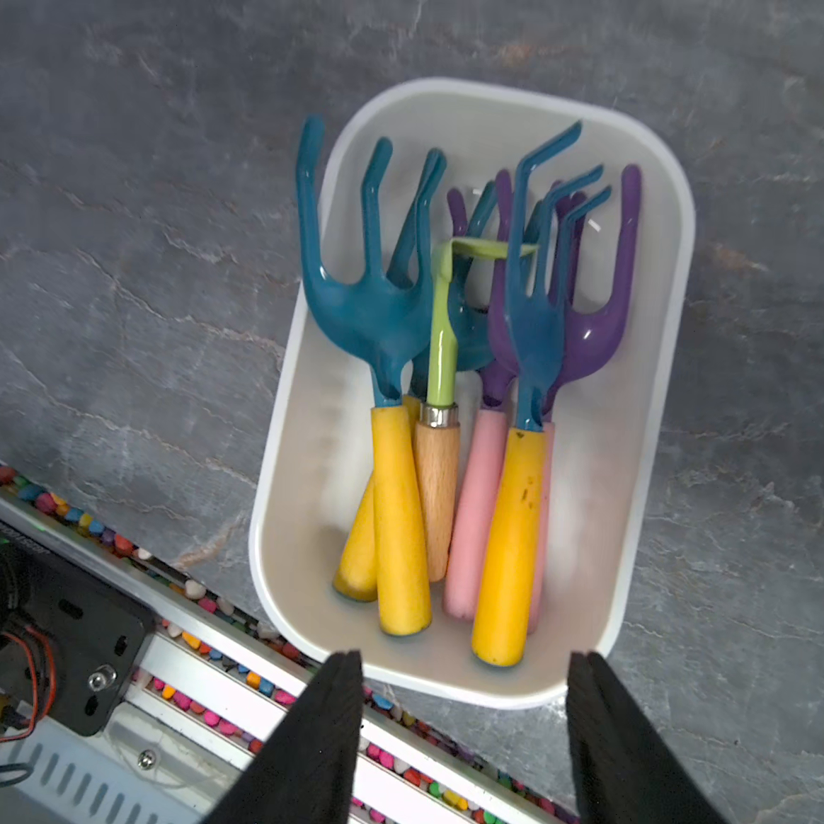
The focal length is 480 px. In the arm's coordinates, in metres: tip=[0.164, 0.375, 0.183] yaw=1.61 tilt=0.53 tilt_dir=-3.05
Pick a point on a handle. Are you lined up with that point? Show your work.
Handle: at (510, 553)
Going straight down, the gripper lands at: (472, 539)
Offset right in the picture ≈ 0.017 m
Offset up in the picture ≈ -0.001 m
Picture right, in the arm's axes = (cos(yaw), sin(yaw)) = (cos(1.61), sin(1.61)) = (-0.039, 0.999)
Picture up, in the arm's axes = (-sin(yaw), cos(yaw)) = (-0.999, -0.039)
Move = offset right × picture right + offset up × picture up = 0.017 × (-0.039, 0.999) + (-0.001) × (-0.999, -0.039) = (0.000, 0.017) m
Goal = tip + move = (0.164, 0.375) + (0.000, 0.017) = (0.164, 0.392) m
Length of the move = √(0.000² + 0.017²) = 0.017 m
Lined up (within 0.02 m)? 0.017 < 0.02, so yes
